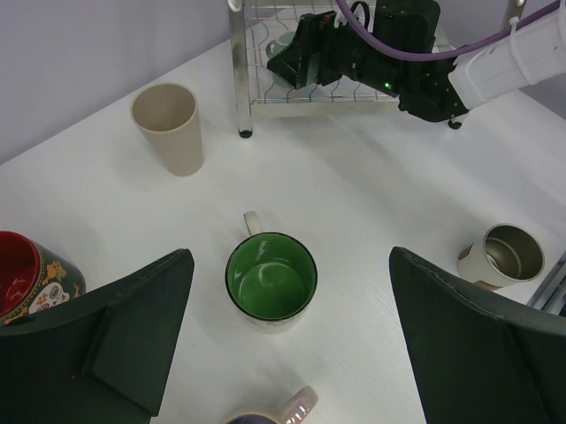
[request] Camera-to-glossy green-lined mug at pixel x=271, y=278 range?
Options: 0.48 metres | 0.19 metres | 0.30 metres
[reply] 0.48 metres
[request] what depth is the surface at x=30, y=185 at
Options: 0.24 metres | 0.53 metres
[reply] 0.53 metres
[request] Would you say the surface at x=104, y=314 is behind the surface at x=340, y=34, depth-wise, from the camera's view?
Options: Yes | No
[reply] No
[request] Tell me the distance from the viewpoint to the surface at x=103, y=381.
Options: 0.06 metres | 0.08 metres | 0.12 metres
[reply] 0.08 metres
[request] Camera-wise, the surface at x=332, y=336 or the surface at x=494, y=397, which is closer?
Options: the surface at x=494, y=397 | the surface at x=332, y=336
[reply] the surface at x=494, y=397
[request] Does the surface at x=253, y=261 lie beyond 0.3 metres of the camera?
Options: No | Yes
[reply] Yes
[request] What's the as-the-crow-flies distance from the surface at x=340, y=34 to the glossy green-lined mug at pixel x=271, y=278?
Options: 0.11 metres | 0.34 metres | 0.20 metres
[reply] 0.34 metres
